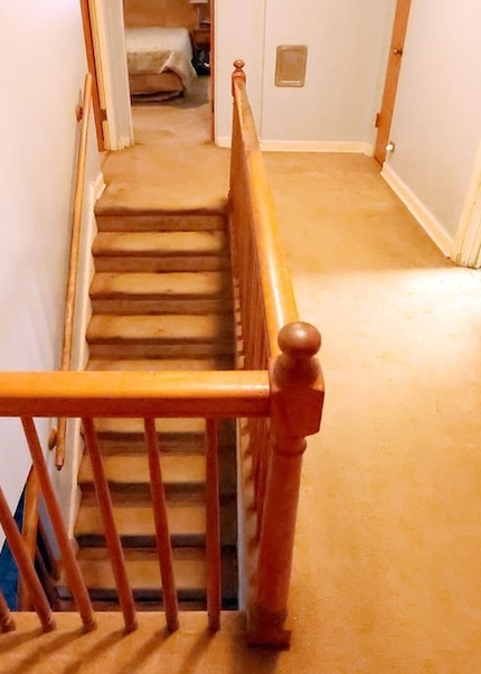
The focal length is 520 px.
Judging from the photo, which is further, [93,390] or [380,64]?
[380,64]

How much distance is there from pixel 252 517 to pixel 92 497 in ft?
5.58

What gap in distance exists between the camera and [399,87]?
12.4ft

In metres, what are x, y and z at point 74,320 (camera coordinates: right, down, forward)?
(-0.94, -0.10, 2.88)

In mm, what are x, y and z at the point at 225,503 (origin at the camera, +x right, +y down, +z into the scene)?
(-94, 933, 3059)

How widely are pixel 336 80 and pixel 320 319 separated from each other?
266cm

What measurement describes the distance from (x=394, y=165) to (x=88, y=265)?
2.44 m

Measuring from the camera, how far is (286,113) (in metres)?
4.36

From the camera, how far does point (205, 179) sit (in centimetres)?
376

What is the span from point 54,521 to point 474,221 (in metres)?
2.64

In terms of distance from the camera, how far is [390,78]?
3.94 meters

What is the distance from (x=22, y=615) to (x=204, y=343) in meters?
1.91

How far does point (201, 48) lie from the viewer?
732cm

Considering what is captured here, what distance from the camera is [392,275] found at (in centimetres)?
296

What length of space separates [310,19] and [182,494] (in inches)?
143

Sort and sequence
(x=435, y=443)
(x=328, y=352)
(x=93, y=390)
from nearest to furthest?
(x=93, y=390)
(x=435, y=443)
(x=328, y=352)

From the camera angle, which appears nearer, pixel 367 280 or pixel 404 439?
pixel 404 439

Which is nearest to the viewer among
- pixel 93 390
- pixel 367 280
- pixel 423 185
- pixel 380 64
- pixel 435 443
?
pixel 93 390

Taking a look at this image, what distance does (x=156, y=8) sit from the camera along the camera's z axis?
7167 mm

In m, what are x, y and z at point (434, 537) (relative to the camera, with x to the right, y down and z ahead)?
(0.60, 0.62, 1.75)

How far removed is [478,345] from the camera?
2.47 meters

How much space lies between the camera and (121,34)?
12.7 ft
